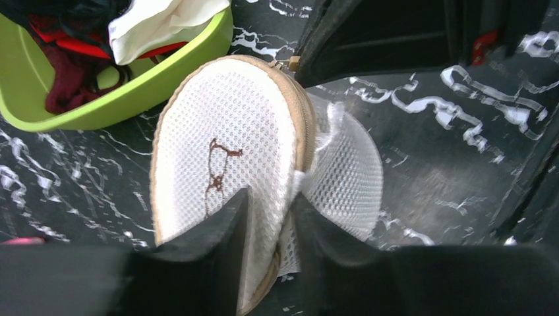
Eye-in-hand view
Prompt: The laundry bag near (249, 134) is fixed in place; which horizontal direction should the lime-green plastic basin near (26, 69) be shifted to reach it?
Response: right

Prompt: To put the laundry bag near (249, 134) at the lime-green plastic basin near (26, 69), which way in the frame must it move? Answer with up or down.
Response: up

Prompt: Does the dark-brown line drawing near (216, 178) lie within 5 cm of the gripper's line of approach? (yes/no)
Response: yes

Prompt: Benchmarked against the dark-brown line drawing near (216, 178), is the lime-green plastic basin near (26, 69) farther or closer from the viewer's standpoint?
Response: farther

